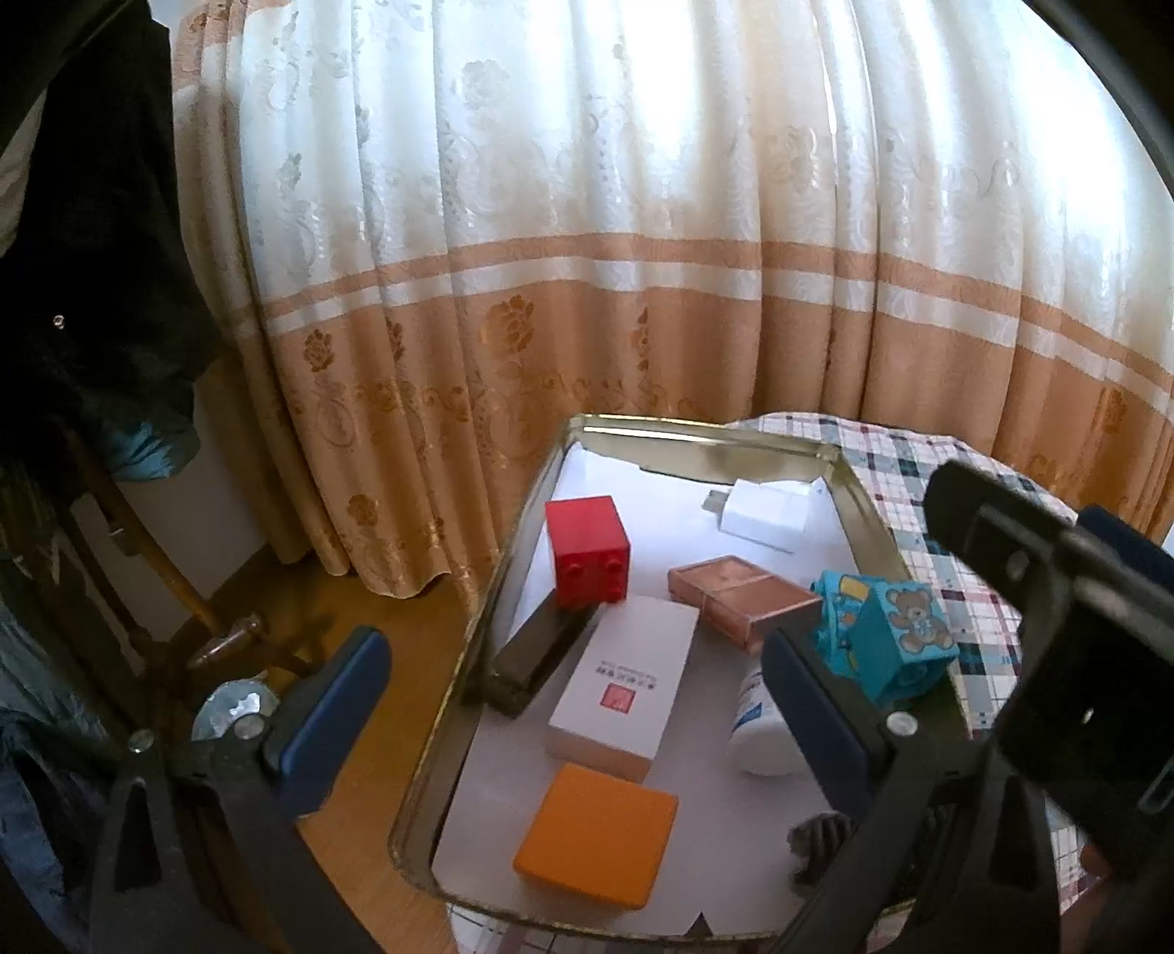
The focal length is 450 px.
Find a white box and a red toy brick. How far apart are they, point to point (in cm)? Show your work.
White box: pixel (609, 720), depth: about 14.5 cm
Red toy brick: pixel (588, 541), depth: about 18.0 cm
Gap in the image plane: about 6.1 cm
Depth gap = 18.0 - 14.5 = 3.5 cm
Total distance = sqrt(gap in the image plane^2 + depth gap^2) = sqrt(6.1^2 + 3.5^2) = 7.0 cm
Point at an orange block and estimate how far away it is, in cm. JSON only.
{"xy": [596, 836], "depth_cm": 9.7}
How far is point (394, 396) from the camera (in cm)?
76.9
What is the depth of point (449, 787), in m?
0.14
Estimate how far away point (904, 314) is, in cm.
34.7
